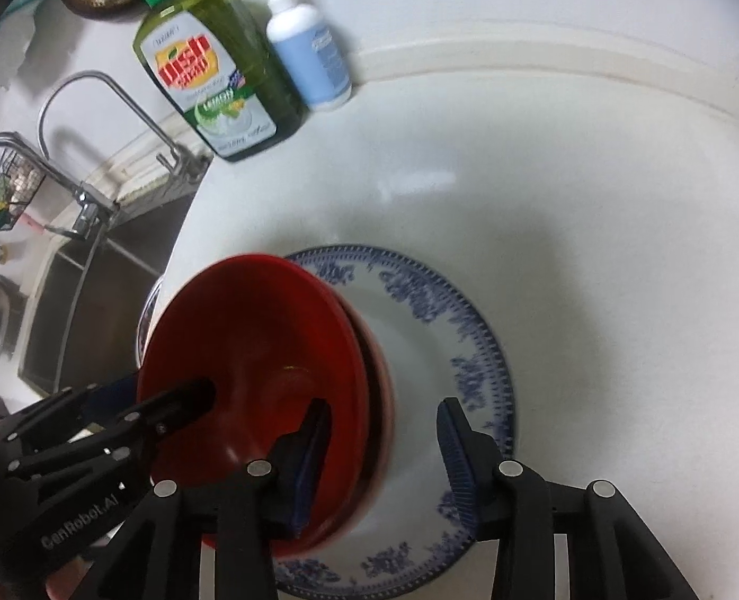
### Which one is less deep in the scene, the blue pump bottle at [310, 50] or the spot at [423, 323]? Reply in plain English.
Between the spot at [423, 323] and the blue pump bottle at [310, 50], the nearer to the camera turns out to be the spot at [423, 323].

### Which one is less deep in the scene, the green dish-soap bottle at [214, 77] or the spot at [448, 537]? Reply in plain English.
Between the spot at [448, 537] and the green dish-soap bottle at [214, 77], the nearer to the camera turns out to be the spot at [448, 537].

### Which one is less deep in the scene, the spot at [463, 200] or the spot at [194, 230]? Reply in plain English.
Between the spot at [194, 230] and the spot at [463, 200], the nearer to the camera turns out to be the spot at [463, 200].

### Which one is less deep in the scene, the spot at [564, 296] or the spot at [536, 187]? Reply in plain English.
Between the spot at [536, 187] and the spot at [564, 296], the nearer to the camera turns out to be the spot at [564, 296].

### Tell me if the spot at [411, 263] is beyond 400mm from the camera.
No.

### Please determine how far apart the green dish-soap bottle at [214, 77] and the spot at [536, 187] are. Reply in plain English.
The segment joining the green dish-soap bottle at [214, 77] and the spot at [536, 187] has a length of 299mm.

